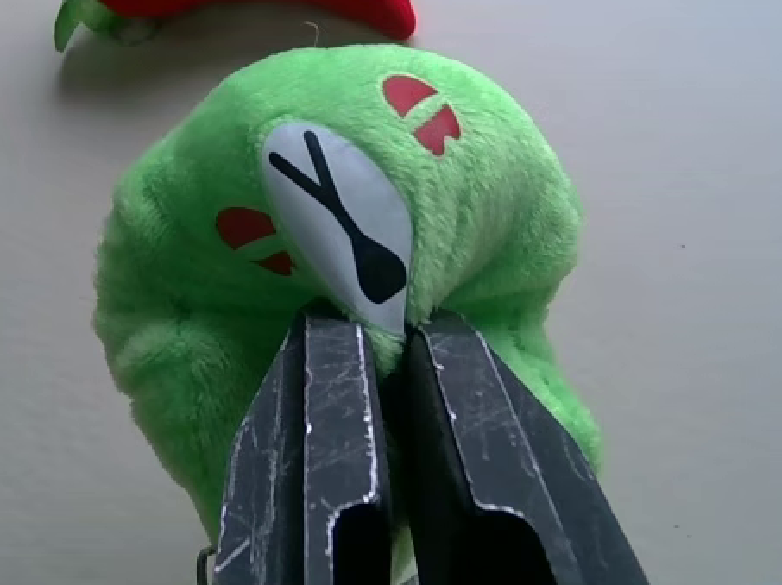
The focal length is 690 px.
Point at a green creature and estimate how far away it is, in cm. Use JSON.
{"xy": [372, 178], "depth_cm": 9.0}
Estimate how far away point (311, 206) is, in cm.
8.9
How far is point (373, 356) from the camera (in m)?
0.083
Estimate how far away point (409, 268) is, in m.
0.087
